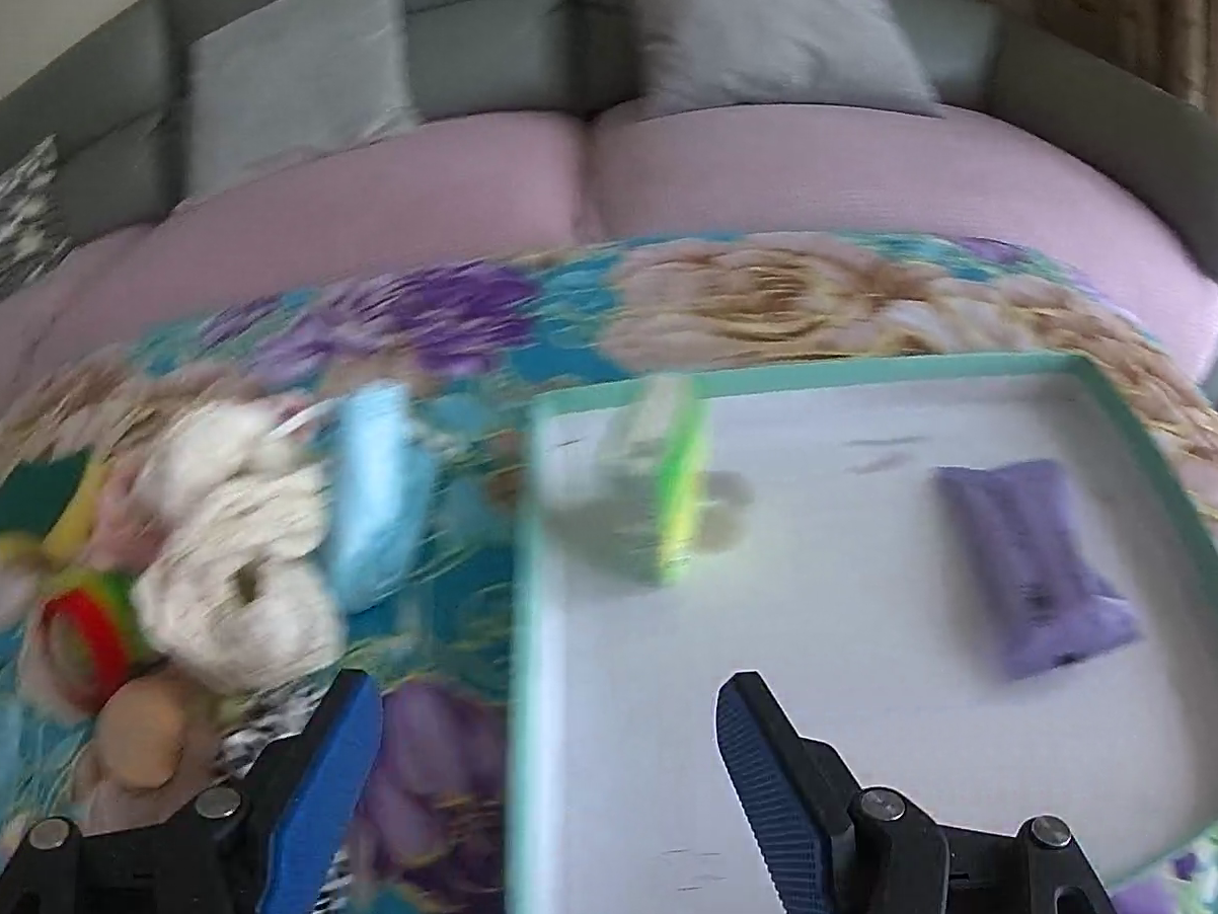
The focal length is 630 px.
[request] A card covers exactly one half of the image, right or left. Which half must it be if the blue face mask is showing?
[reply] right
[request] Is the blue face mask neither left of the centre nor in the exact middle of the photo?
[reply] no
